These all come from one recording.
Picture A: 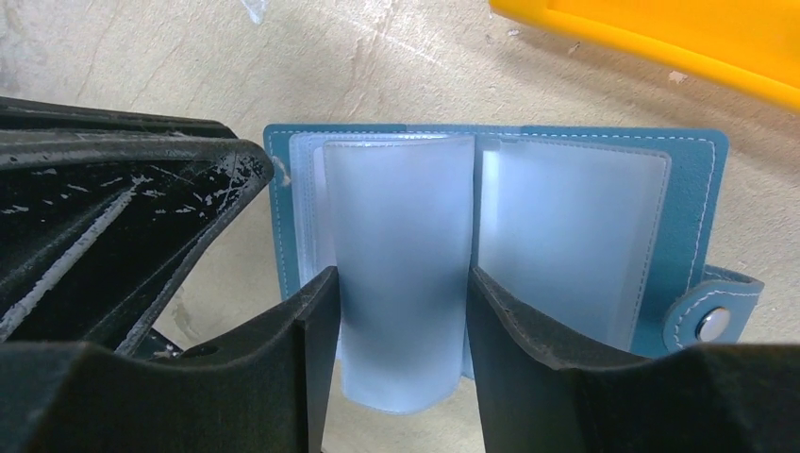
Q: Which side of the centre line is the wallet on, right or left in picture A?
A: Right.
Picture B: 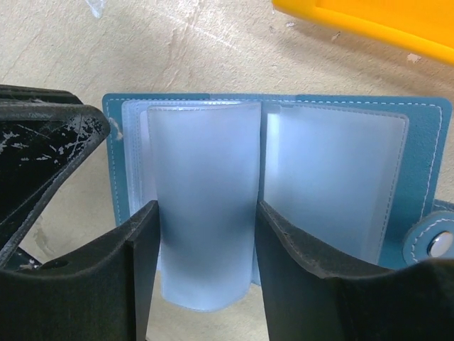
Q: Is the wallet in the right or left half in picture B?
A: Right.
